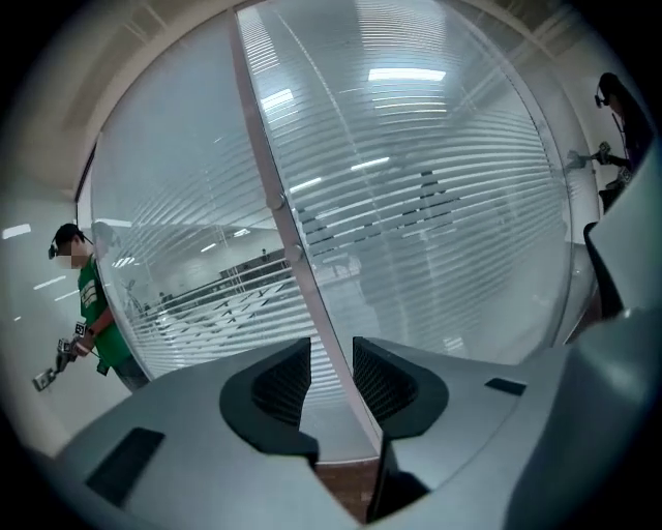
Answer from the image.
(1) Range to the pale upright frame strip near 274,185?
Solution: Looks like 0.268m.
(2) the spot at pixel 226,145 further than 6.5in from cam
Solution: yes
